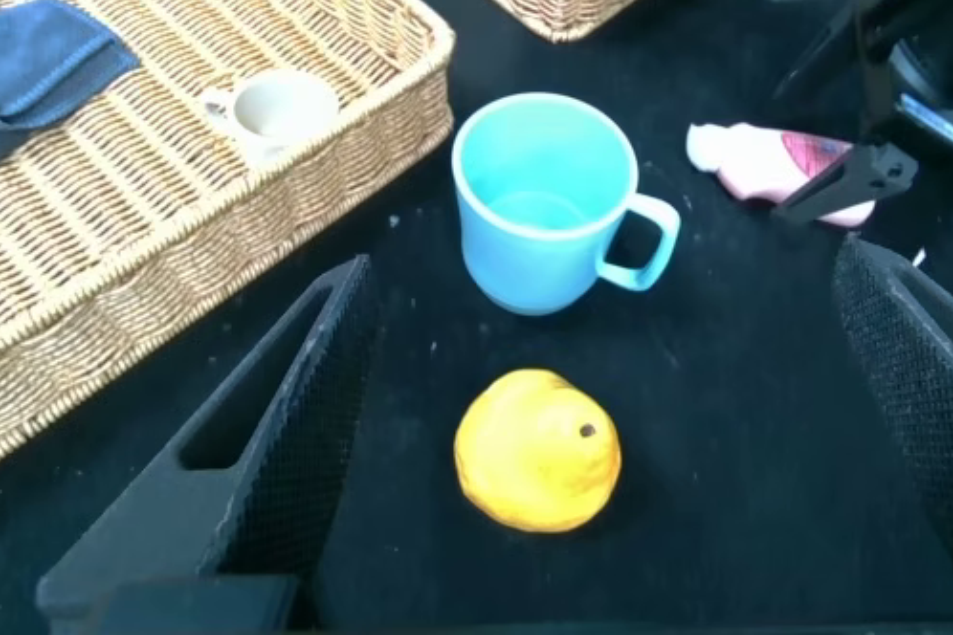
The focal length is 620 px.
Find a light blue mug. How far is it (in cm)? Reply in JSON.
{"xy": [544, 157], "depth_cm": 31.5}
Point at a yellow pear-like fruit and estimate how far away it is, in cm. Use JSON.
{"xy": [536, 442], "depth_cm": 23.8}
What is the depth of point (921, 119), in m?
0.287
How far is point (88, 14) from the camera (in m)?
0.362
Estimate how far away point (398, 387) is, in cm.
31.0
